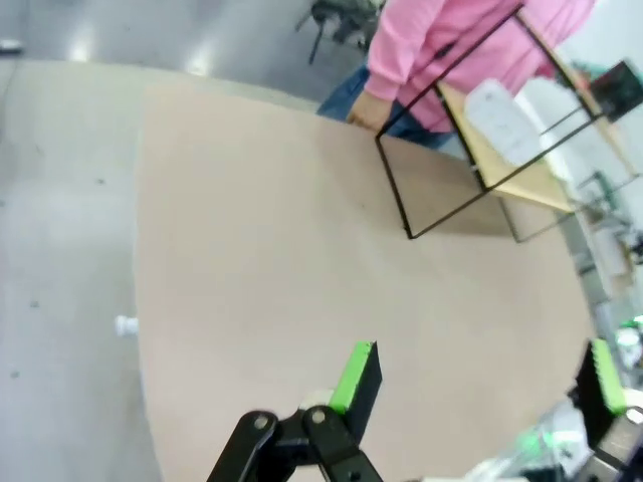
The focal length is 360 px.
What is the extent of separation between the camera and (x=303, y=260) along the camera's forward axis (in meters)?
0.54

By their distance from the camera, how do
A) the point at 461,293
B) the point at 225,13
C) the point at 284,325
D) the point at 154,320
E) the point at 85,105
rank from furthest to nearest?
the point at 225,13 > the point at 85,105 > the point at 461,293 > the point at 284,325 > the point at 154,320

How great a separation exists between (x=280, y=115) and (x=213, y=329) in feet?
1.41

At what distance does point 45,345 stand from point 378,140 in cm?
112.0

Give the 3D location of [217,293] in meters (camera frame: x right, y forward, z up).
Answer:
(-0.131, 0.411, -0.039)

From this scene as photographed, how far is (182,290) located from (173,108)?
0.29 meters

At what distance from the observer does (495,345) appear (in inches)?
27.46

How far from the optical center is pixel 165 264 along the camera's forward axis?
1.227 ft

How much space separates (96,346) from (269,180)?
872 millimetres

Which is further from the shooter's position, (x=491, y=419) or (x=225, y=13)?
(x=225, y=13)

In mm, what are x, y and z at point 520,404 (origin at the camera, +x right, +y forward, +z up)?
(416, 668, -312)

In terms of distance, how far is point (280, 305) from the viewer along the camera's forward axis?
1.556 ft

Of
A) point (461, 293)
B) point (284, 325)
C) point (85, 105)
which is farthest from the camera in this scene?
point (85, 105)

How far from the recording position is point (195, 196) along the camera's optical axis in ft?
1.47

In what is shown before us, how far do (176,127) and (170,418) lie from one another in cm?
39.1

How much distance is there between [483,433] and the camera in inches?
22.65

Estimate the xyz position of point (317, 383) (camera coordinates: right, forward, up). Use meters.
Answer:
(-0.014, 0.452, -0.160)

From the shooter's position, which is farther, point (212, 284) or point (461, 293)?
point (461, 293)

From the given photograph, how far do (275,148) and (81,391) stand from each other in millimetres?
936

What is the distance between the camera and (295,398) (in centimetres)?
41.9

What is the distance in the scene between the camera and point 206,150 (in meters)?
0.49

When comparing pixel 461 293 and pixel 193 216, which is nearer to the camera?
pixel 193 216

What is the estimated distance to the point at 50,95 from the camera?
1.14 meters
